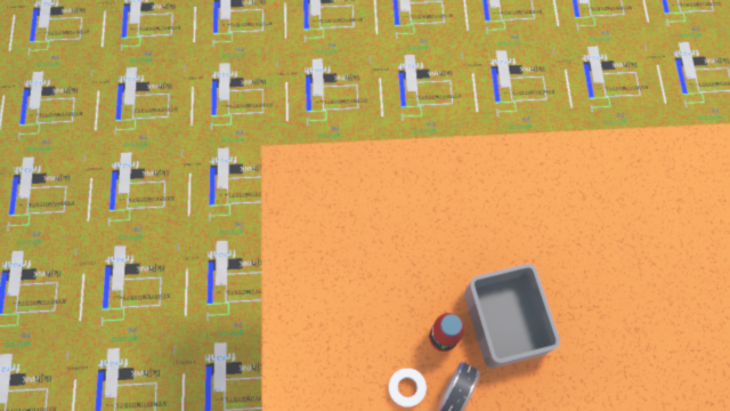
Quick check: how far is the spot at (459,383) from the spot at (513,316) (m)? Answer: 0.17 m.
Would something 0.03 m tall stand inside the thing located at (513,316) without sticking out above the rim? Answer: Yes.
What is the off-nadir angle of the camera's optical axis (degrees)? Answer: 19°.
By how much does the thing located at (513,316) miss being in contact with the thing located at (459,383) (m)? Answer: 0.02 m.
